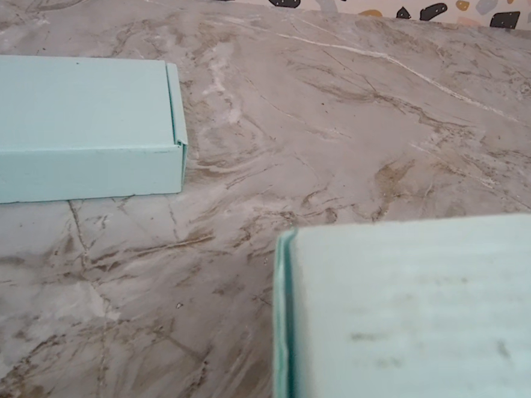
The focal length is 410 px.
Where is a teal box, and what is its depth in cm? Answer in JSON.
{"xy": [29, 128], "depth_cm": 26.0}
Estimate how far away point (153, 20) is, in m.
0.467
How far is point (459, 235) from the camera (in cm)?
7.3
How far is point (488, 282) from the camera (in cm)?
6.5
